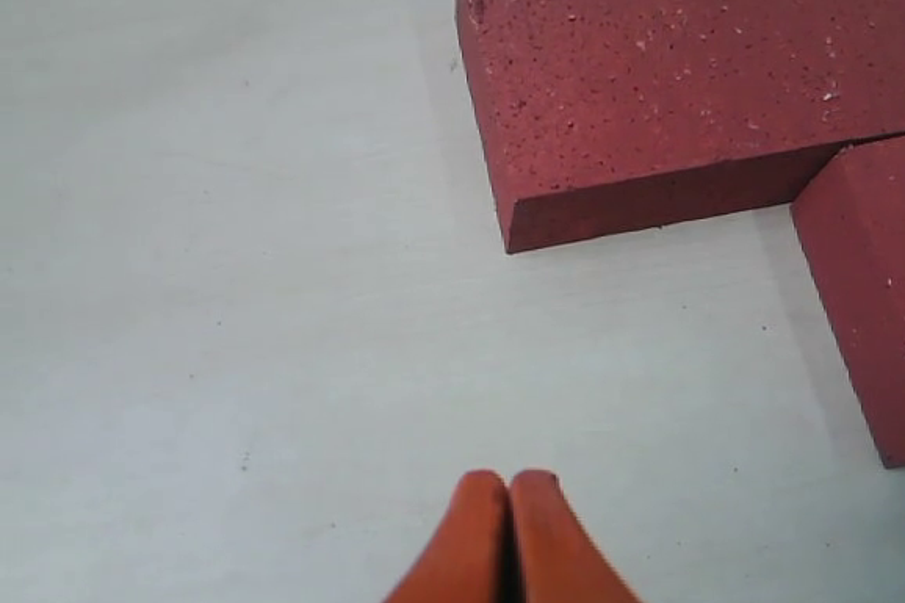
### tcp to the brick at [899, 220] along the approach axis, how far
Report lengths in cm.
~18.9cm.

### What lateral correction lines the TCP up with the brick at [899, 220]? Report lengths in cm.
15.0cm right.

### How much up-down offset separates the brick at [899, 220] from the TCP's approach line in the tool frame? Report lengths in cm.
0.6cm up.

